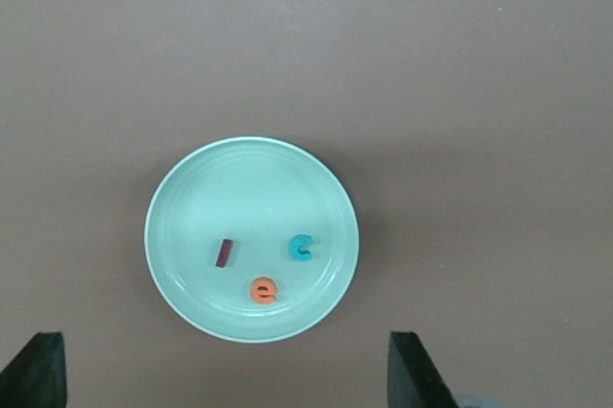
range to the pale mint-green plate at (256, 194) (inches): 20.4
